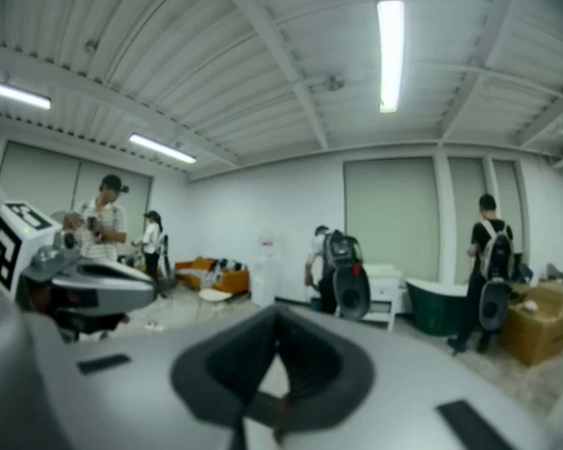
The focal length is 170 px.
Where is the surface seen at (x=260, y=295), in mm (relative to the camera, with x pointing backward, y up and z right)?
(-2737, -1217, -364)

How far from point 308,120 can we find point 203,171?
119.80 inches

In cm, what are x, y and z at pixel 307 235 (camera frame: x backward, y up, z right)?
(-290.3, -17.6, 45.2)

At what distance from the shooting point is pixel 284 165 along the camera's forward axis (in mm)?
3196

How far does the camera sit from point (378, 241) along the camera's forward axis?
2505 mm

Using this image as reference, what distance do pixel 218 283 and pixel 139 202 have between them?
293.7 cm

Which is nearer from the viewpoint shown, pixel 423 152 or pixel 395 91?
pixel 395 91

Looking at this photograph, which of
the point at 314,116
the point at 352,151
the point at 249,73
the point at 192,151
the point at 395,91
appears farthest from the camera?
the point at 192,151

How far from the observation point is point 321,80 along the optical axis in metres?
1.477

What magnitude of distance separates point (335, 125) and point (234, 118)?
1.519 metres

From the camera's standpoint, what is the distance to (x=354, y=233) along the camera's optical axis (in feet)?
8.770

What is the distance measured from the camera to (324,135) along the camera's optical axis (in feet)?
7.683

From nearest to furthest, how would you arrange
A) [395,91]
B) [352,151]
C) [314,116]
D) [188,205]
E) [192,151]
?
[395,91] → [314,116] → [352,151] → [192,151] → [188,205]

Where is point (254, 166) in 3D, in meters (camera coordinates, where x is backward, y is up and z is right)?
(-3.500, 1.295, -0.581)

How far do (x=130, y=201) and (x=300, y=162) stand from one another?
13.385 ft

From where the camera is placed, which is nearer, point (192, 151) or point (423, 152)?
point (423, 152)

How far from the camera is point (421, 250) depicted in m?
2.188

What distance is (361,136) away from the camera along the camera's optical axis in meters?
2.392

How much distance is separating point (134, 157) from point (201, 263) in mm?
3110

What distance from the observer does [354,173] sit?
2753mm

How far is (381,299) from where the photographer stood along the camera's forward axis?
1.842 meters

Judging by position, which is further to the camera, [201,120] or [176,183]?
[176,183]

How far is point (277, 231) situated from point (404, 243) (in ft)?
7.218
